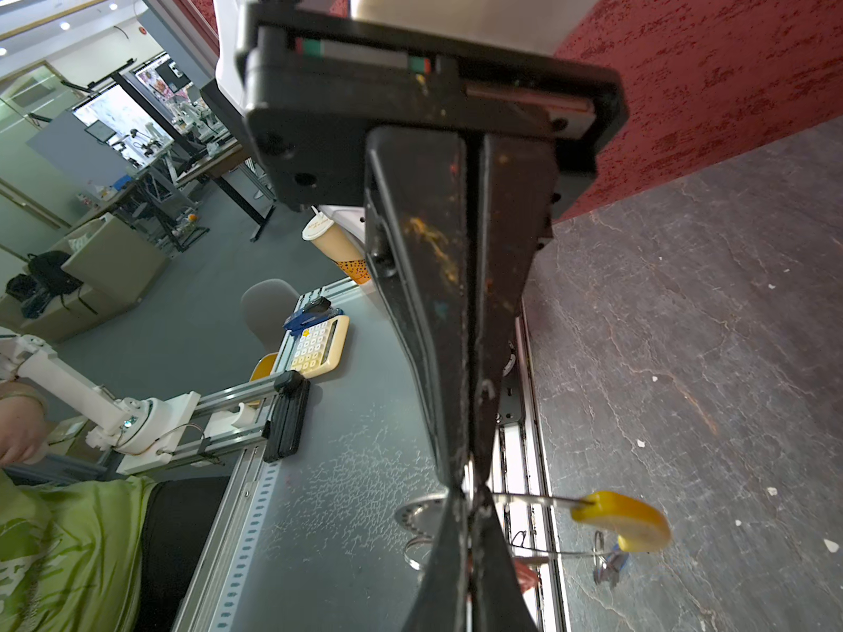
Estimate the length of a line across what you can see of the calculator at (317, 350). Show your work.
Physical size ≈ 11.8 cm
Edge pixels: (311, 377), (324, 321)
Apparent size = sqrt((324 - 311)^2 + (377 - 321)^2) = 57 px
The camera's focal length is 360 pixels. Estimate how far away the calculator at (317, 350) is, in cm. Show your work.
Distance = focal length * physical size / apparent size = 360 * 11.8 / 57 = 74.5 cm
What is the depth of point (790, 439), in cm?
35.2
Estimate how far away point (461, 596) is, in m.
0.062
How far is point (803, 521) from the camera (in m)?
0.316
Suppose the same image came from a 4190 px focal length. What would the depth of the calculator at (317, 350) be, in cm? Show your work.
Distance = focal length * physical size / apparent size = 4190 * 11.8 / 57 = 867.4 cm
